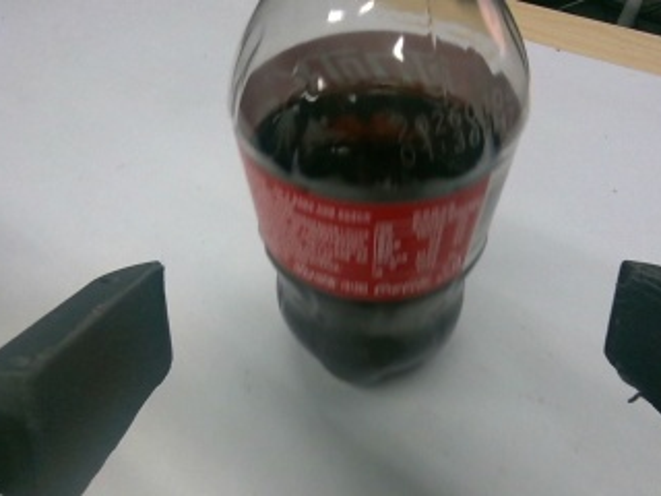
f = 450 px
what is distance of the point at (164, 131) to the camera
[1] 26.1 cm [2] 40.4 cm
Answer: 1
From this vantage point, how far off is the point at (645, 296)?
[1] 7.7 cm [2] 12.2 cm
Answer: 1
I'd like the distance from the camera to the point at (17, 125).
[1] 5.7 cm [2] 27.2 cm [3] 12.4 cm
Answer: 2
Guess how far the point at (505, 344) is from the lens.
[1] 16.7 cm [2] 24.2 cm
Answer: 1
